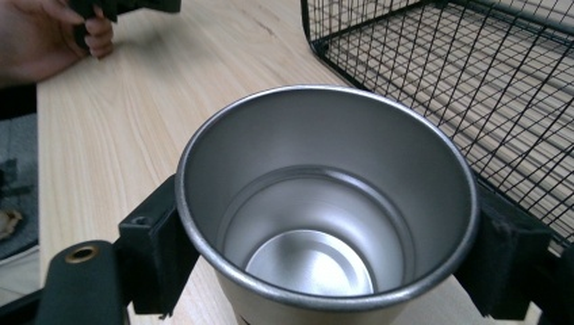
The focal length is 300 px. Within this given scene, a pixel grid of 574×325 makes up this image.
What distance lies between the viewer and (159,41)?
37.1cm

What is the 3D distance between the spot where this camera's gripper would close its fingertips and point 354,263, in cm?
4.1

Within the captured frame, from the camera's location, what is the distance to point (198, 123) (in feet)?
0.865

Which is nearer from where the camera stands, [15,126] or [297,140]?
[297,140]

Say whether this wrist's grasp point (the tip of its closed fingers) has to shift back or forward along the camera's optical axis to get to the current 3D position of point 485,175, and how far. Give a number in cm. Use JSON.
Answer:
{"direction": "forward", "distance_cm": 9.0}

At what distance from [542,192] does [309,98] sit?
7.48 inches

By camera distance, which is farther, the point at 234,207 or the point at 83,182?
the point at 83,182

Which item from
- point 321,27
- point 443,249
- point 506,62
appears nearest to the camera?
point 443,249

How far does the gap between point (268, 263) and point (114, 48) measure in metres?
0.371

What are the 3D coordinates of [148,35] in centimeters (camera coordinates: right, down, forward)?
(-18.1, -16.5, 38.2)

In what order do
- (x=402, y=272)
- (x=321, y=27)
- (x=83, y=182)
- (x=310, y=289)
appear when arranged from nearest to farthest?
(x=402, y=272), (x=310, y=289), (x=83, y=182), (x=321, y=27)

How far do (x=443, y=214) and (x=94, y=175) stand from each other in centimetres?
25.2

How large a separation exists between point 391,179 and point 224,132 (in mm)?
56

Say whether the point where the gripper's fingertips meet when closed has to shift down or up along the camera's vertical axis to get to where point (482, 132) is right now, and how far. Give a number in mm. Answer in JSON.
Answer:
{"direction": "up", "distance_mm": 30}

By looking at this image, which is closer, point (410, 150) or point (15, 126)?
point (410, 150)

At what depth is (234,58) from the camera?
0.329 m

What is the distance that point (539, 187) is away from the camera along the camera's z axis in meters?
0.188

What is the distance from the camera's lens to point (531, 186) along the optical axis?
19.3 cm

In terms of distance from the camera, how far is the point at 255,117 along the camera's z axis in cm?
9.3

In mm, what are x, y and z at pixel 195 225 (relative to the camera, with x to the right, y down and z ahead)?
(-19, 13, 62)

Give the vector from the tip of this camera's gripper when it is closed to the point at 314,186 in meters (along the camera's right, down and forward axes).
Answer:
(0.003, 0.003, 0.008)

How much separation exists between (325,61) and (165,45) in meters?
0.203

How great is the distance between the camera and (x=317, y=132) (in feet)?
0.333

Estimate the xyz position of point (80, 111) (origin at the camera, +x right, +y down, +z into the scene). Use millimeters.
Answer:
(-204, -50, 289)

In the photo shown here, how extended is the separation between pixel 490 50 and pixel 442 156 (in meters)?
0.297

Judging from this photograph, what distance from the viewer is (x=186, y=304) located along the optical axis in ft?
0.546

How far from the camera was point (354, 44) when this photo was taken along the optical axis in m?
0.324
